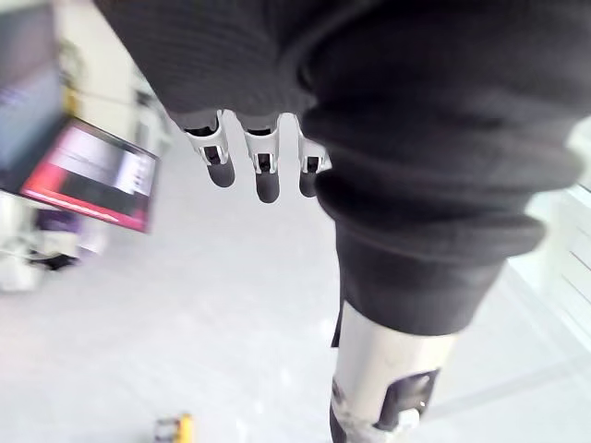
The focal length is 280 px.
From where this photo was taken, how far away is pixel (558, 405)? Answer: 0.655 m
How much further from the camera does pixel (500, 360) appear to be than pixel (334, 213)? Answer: 0.609 m
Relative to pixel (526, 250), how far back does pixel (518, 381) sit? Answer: 0.580 m
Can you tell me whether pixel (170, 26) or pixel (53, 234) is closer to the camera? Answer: pixel (170, 26)
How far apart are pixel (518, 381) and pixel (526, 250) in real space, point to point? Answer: 0.812 m
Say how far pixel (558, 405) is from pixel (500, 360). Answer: 0.160 m
